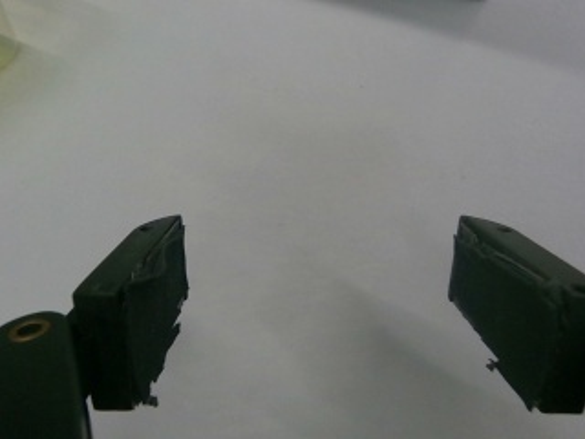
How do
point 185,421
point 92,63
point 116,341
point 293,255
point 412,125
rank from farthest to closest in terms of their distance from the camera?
point 92,63
point 412,125
point 293,255
point 185,421
point 116,341

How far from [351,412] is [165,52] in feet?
0.607

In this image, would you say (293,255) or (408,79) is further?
(408,79)

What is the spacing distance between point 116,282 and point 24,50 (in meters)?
0.204

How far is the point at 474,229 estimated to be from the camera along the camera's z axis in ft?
0.298

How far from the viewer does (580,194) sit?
15.4cm

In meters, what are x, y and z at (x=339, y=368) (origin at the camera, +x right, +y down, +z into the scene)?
(0.015, 0.046, 0.124)

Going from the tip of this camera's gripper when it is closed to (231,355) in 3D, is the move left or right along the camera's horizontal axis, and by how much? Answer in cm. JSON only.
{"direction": "left", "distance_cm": 2.6}

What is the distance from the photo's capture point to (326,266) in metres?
0.141

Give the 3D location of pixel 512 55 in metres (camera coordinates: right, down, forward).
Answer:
(0.107, -0.079, 0.193)

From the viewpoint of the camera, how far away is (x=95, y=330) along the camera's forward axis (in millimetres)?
65

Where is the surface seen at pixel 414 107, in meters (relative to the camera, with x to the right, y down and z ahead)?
(0.054, -0.050, 0.178)

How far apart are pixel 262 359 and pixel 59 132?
0.136 m

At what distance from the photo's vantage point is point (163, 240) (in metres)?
0.084

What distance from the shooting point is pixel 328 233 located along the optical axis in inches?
5.80

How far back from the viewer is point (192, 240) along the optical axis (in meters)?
0.147

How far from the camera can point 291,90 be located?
18.5cm

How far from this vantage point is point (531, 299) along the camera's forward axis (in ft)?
0.234

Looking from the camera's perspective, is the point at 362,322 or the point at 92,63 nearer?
the point at 362,322

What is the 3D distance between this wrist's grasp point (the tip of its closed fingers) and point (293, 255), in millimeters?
32

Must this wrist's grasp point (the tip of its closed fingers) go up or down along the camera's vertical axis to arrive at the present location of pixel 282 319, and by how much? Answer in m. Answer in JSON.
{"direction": "down", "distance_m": 0.027}

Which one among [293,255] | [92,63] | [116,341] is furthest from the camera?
[92,63]

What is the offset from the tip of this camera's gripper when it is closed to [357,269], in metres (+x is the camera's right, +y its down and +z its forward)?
(0.016, 0.011, 0.028)

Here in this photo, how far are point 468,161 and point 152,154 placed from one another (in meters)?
0.131

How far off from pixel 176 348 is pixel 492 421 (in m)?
0.098

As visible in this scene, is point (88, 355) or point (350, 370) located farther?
point (350, 370)

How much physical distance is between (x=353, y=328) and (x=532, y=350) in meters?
0.064
